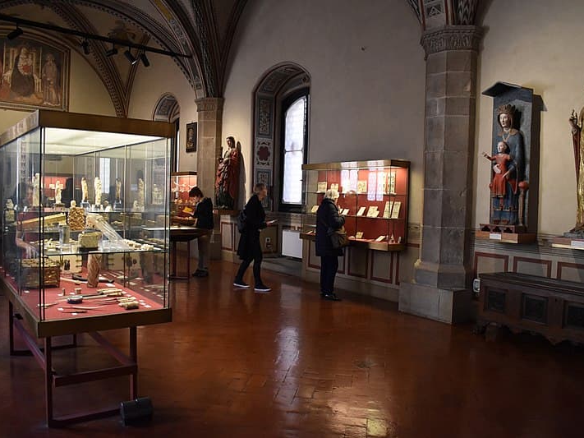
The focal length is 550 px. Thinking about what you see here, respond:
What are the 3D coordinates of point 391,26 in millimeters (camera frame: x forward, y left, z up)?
(8653, -1556, 3009)

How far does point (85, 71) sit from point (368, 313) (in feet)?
47.0

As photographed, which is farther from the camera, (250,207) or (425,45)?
(250,207)

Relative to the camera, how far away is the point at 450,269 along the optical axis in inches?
290

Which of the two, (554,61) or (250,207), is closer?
(554,61)

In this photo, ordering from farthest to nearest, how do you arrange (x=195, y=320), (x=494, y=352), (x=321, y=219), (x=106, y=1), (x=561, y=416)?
(x=106, y=1), (x=321, y=219), (x=195, y=320), (x=494, y=352), (x=561, y=416)

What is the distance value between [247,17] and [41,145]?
954 cm

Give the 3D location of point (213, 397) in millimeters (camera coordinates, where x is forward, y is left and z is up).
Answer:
(4399, 625, -1413)

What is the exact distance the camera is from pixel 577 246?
19.5ft

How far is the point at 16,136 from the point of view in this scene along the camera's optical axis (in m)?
4.44

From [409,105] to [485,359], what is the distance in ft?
13.7

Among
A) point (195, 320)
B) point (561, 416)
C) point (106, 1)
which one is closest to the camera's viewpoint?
point (561, 416)

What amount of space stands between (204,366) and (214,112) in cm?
910

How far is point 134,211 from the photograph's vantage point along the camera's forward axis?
4.36 m

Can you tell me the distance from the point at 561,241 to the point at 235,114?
27.8 feet

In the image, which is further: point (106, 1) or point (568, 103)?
point (106, 1)

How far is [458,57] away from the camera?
286 inches

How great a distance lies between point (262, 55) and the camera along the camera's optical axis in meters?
11.9

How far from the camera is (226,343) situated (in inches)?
234

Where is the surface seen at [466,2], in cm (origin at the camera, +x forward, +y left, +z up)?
(710, -225, 279)

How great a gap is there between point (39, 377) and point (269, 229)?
26.3 feet

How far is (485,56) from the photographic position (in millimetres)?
7265

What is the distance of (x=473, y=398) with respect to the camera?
452cm
